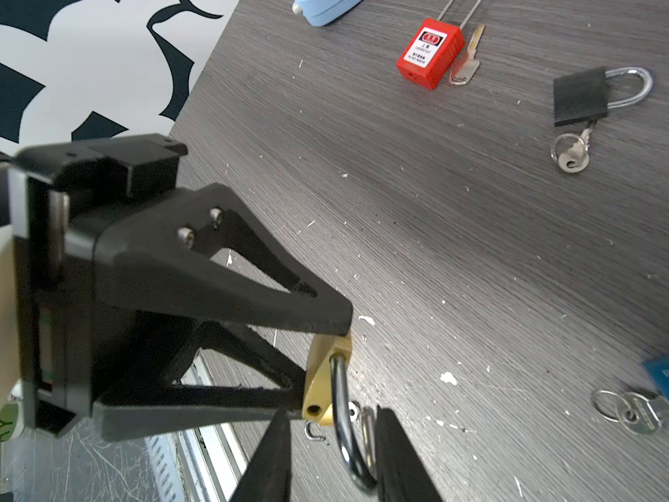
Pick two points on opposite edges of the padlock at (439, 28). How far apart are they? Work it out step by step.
True span ~ 4.1 cm
Edges: (425, 19), (464, 45)
Apparent span = sqrt((464 - 425)**2 + (45 - 19)**2) = 47 px
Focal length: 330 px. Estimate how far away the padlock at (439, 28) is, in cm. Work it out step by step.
Depth = focal length * true span / apparent span = 330 * 4.1 / 47 = 28.8 cm
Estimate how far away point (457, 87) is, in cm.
28.2
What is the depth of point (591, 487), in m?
0.178
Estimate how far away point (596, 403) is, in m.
0.185
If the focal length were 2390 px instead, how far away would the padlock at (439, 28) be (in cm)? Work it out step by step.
Depth = focal length * true span / apparent span = 2390 * 4.1 / 47 = 208.5 cm
